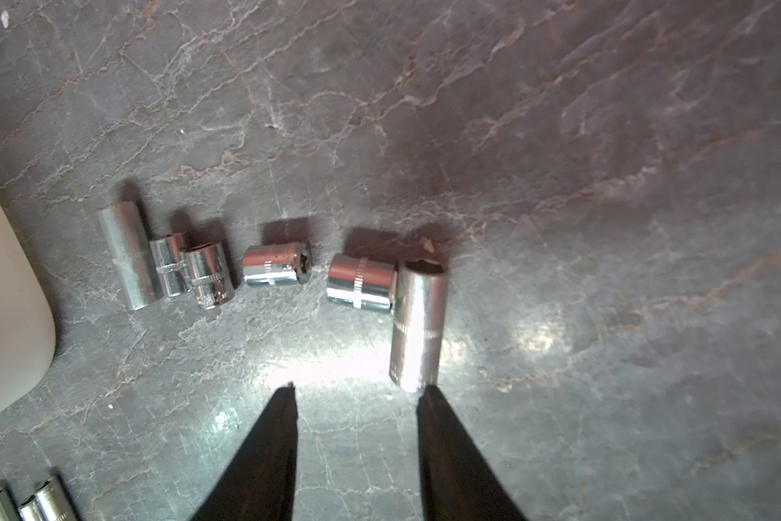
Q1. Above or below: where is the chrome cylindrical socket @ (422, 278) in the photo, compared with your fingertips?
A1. above

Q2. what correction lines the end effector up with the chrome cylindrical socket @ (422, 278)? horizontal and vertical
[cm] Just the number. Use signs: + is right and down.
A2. (2.6, -0.7)

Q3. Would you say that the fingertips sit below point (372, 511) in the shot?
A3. no

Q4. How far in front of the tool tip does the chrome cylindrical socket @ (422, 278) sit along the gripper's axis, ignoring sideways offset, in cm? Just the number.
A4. 4.5

